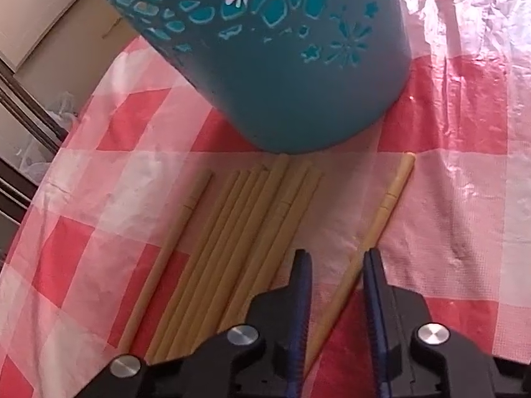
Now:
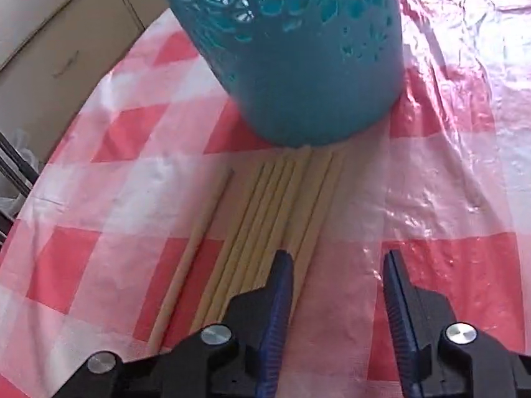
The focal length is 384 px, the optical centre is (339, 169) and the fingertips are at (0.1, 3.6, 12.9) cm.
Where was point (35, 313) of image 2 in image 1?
[37, 303]
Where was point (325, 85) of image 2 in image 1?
[290, 92]
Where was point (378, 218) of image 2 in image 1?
[343, 255]
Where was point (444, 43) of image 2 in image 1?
[465, 26]
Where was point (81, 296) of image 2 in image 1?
[72, 292]
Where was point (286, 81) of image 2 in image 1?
[244, 90]
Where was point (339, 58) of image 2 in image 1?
[300, 63]
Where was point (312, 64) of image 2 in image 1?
[267, 72]
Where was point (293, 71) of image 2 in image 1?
[248, 80]
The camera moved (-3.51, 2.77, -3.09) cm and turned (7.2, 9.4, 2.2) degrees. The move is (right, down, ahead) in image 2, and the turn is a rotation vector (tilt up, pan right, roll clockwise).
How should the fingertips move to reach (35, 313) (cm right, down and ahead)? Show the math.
In image 1: (37, 303)
Lens distortion: too large to triangulate
Estimated depth ≈ 16.4 cm
Right of the camera ≈ -18.3 cm
Down from the camera ≈ 8.7 cm
Offset = (right, down, depth) - fingertips = (-18.3, 8.7, 16.4) - (0.1, 3.6, 12.9) = (-18.4, 5.1, 3.5) cm
Would closing now pinch that exact spot? no
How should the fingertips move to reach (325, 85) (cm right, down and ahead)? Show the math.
In image 1: (290, 92)
Lens distortion: small
Corrected for the turn = (290, 92) rotated by (-7.2, -9.4, -2.2) degrees = (223, 143)
Disparity in x = 223 - 325 = -102 px
Pixels from centre = 223 - 339 = -116 px
Depth = (focal length · move right - pixels from centre · move ahead) / disparity = (384 · (-3.51) - (-116) · (-3.09)) / (-102) = (-1347.84 - 358.44) / (-102) = -1706.28 / (-102) = 16.7 cm
Right of the camera = (x - centre x) · depth / focal length = (325 - 339) · 16.7 / 384 = -0.6 cm
Down from the camera = (y - centre y) · depth / focal length = (85 - 169) · 16.7 / 384 = -3.7 cm
Offset = (right, down, depth) - fingertips = (-0.6, -3.7, 16.7) - (0.1, 3.6, 12.9) = (-0.7, -7.3, 3.8) cm
Would closing now pinch that exact spot? no
